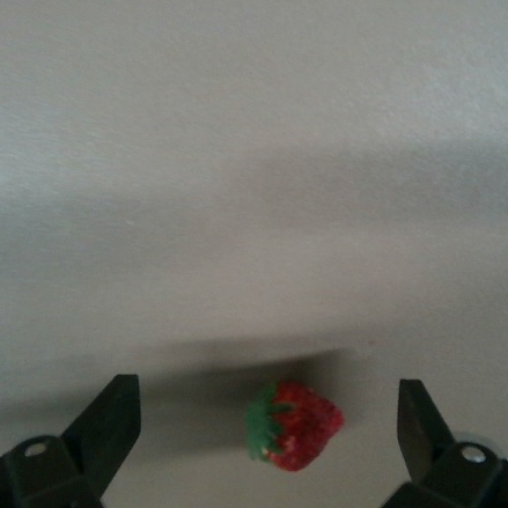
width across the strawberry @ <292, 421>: 3 cm.
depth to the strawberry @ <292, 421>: 16 cm.
